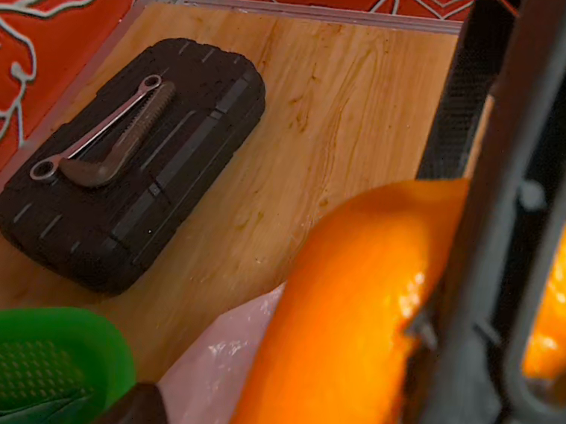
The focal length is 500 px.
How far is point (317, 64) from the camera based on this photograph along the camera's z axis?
2.017ft

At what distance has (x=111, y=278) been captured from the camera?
0.482 meters

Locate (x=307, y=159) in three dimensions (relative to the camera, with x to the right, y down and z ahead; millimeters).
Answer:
(29, -54, 545)

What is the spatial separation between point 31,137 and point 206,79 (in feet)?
0.813

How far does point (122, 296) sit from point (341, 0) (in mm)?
474

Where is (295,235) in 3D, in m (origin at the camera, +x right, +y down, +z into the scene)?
(0.017, 0.019, 0.503)

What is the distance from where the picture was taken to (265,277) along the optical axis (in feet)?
1.603

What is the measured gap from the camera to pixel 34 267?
546mm

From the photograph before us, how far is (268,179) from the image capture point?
0.543 m

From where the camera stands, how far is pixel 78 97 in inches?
26.41

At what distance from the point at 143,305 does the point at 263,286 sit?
4.14 inches

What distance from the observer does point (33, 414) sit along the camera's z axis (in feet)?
1.397

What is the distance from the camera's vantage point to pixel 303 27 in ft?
2.150

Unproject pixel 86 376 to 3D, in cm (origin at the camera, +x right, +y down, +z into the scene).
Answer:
(-13.2, 10.4, 42.8)

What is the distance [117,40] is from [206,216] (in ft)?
1.111

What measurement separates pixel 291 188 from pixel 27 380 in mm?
246

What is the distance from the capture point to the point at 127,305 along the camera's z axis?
0.506m

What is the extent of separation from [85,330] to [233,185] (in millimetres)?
200
